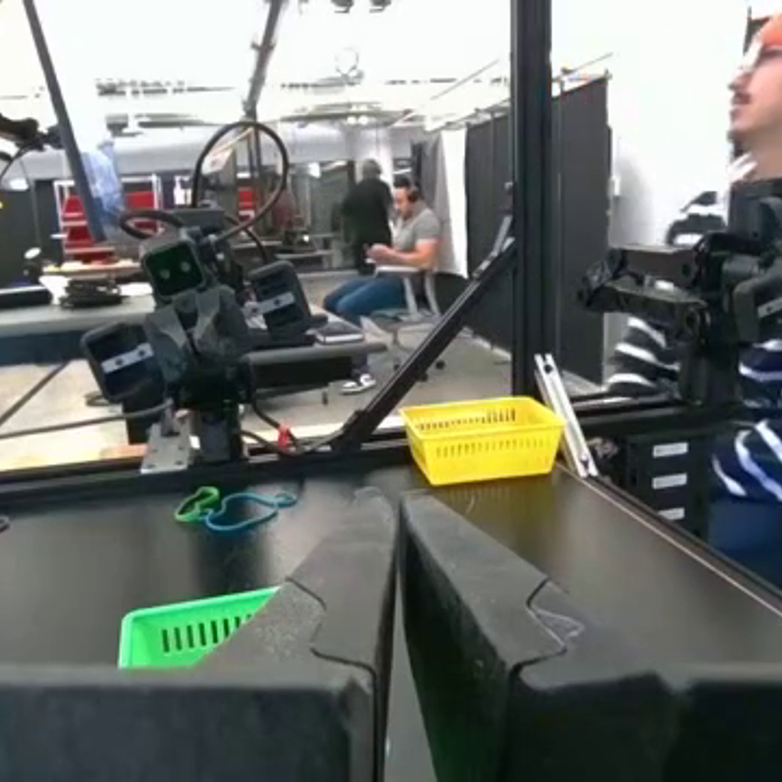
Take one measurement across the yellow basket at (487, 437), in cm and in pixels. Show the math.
Physical size ≈ 15.3 cm
Edges: (412, 447), (561, 432)
Apparent size = √((561 − 412)² + (447 − 432)²) = 150 px
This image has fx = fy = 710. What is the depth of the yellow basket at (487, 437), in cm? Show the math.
Depth = focal length × physical size / apparent size = 710 × 15.3 / 150 = 72.4 cm
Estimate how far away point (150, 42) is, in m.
3.84
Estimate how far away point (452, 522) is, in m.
0.09
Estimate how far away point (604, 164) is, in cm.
352.3
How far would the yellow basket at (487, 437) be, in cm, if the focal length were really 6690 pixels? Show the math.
Depth = focal length × physical size / apparent size = 6690 × 15.3 / 150 = 682.4 cm
